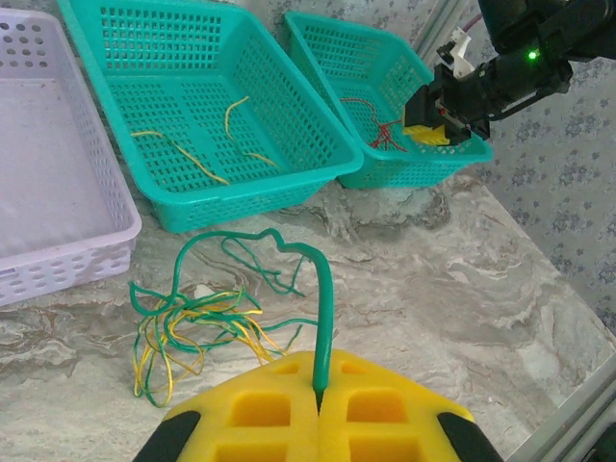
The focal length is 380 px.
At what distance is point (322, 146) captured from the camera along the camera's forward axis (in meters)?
0.492

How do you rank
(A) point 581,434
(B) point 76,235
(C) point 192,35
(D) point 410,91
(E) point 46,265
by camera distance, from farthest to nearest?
(D) point 410,91
(C) point 192,35
(A) point 581,434
(B) point 76,235
(E) point 46,265

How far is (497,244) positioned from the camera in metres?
0.630

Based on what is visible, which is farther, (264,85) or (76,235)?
(264,85)

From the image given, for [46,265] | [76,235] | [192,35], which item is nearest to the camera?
[46,265]

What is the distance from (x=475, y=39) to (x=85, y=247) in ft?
2.644

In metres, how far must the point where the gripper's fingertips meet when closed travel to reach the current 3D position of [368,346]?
0.353

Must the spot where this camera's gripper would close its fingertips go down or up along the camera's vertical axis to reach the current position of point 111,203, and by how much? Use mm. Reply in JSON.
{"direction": "up", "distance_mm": 64}

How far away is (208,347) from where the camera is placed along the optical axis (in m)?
0.361

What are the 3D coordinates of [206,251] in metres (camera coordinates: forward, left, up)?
(0.425, 0.119, -0.023)

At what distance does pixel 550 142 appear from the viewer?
2.269ft

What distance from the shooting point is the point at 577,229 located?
2.235 feet

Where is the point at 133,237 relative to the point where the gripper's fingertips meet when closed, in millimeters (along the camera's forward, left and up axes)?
(220, 151, 30)

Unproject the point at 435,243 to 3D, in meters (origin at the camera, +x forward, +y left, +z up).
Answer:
(0.574, -0.187, -0.019)

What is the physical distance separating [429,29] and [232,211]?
0.668m

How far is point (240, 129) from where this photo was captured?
22.10 inches

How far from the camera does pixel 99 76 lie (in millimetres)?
375

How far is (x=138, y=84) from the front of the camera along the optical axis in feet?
1.774

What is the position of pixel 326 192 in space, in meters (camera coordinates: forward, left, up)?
(0.554, -0.021, 0.058)

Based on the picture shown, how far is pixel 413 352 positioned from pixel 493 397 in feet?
0.365

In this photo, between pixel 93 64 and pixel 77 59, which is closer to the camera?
pixel 93 64

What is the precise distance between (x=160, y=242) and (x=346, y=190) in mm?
282

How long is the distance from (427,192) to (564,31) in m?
0.327

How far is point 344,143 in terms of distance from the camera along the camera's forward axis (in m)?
0.467

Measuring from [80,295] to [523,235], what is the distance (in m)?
0.679

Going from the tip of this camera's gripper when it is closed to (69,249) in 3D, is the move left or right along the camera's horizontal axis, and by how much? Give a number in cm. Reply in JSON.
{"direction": "left", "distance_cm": 18.8}
